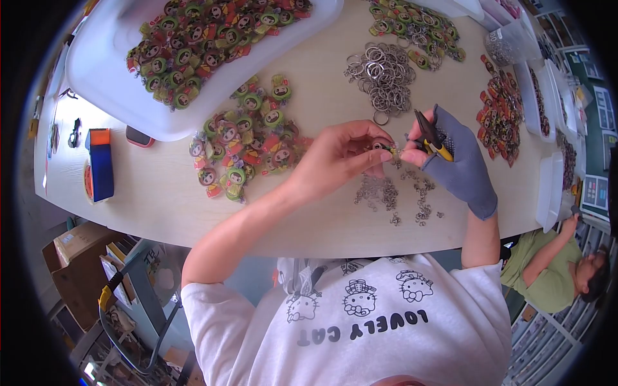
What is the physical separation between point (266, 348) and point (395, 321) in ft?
0.505

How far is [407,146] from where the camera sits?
0.198 metres

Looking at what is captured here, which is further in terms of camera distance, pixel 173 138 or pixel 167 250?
pixel 167 250

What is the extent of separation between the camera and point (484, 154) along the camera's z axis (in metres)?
0.289

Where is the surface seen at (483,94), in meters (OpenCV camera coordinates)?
(0.322, -0.196, 0.262)

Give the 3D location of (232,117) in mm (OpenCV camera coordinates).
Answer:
(-121, -98, 230)

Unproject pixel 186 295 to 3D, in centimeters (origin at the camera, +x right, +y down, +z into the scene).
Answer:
(-19.7, 14.9, 20.4)

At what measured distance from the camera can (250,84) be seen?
0.230m

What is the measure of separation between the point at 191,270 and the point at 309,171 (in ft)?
0.726

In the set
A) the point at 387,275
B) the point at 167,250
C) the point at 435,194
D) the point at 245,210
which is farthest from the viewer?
the point at 167,250

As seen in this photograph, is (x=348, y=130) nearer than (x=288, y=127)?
Yes

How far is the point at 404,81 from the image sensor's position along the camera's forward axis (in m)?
0.252

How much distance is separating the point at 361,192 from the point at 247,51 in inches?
10.37

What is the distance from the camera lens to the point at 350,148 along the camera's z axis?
0.753ft

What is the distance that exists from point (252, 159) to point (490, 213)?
12.27 inches

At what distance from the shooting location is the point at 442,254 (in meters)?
0.325

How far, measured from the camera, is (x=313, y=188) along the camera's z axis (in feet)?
0.642

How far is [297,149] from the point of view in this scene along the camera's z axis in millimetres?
251

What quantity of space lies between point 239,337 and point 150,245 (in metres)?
0.913

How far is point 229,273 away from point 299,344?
143 mm

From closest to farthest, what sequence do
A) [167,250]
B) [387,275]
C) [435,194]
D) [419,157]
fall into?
[419,157] → [387,275] → [435,194] → [167,250]

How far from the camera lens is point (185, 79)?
193 mm

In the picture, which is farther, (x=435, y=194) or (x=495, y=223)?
(x=435, y=194)
